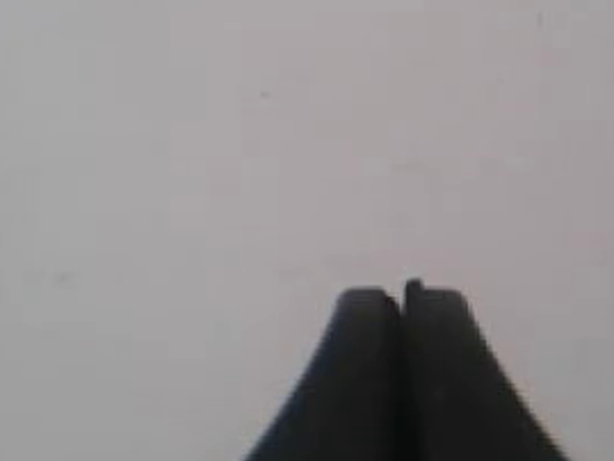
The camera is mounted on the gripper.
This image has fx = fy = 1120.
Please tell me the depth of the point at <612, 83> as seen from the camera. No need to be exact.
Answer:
Approx. 32 cm
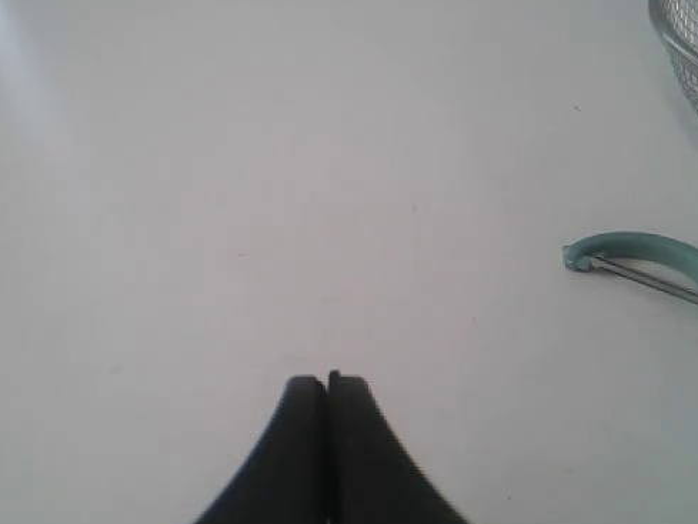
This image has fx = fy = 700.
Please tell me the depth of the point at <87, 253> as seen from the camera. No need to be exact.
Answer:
Approx. 34 cm
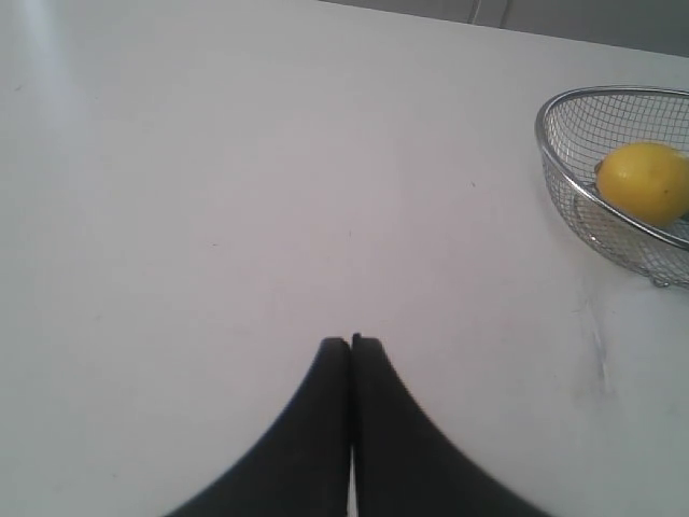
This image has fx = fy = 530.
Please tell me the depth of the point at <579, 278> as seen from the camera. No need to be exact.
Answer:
Approx. 36 cm
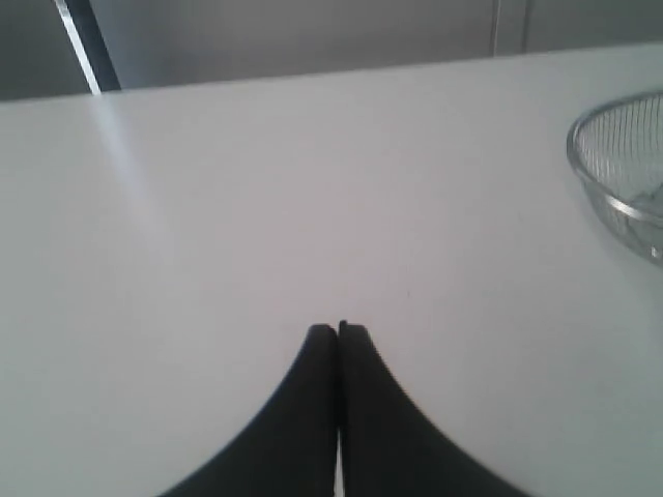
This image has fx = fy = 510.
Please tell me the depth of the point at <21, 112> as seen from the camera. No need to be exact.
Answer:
Approx. 69 cm
